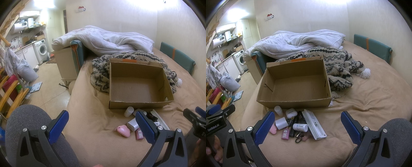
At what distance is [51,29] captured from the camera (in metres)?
2.040

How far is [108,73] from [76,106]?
0.234 m

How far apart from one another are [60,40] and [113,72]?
0.670 metres

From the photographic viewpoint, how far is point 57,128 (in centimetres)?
7.2

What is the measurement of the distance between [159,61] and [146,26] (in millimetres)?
1481

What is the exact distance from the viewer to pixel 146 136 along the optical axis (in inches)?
2.67

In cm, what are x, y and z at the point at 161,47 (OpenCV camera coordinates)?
(123.9, -82.5, 115.8)

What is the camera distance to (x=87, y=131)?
0.253 meters

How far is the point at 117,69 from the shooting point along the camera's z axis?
372mm

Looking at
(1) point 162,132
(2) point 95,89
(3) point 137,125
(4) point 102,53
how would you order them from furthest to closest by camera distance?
(4) point 102,53 > (2) point 95,89 > (3) point 137,125 > (1) point 162,132

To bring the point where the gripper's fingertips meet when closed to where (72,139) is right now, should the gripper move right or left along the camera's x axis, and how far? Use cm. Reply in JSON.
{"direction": "left", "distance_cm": 10.7}

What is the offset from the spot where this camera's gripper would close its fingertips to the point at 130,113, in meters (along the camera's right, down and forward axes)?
(0.102, 0.060, 0.139)

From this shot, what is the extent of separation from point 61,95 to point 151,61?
3.717 feet

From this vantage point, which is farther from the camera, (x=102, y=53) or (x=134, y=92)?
(x=102, y=53)

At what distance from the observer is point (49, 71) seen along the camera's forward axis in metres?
1.597

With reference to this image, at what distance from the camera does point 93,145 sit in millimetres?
214

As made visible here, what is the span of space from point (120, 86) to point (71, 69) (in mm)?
720

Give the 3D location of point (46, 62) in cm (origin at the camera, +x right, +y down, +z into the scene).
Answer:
(-190.1, -85.7, 212.4)

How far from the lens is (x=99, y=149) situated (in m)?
0.203

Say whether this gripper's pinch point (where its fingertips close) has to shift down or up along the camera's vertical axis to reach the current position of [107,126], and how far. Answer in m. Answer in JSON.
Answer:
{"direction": "down", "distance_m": 0.110}

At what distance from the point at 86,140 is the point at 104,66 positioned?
394 millimetres

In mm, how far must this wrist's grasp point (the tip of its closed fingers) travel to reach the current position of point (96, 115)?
190

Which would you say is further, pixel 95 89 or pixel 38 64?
pixel 38 64

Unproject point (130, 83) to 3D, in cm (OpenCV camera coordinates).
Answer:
(14.9, -2.1, 40.0)

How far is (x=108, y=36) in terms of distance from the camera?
3.021 feet

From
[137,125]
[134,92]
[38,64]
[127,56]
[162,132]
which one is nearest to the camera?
[162,132]
